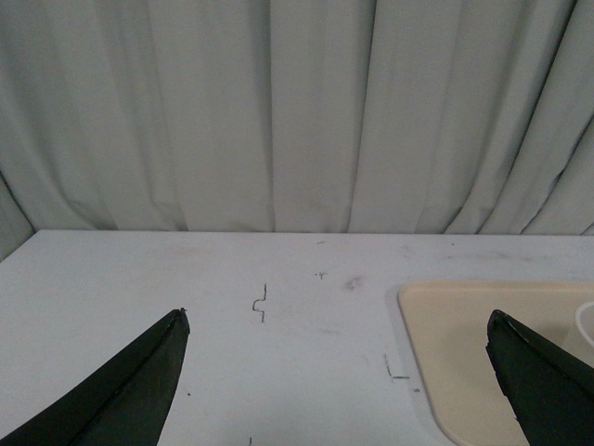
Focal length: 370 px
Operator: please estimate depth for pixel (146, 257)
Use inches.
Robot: The camera is 21.6 in from pixel (146, 257).
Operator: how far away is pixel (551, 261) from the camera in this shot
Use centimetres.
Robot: Depth: 54.6 cm.
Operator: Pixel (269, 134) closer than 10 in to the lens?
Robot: No
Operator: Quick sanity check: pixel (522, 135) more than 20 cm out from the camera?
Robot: Yes
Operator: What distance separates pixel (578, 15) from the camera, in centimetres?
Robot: Pixel (578, 15) sits about 40.5 cm away.
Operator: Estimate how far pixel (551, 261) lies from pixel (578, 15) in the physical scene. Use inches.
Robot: ~12.8 in
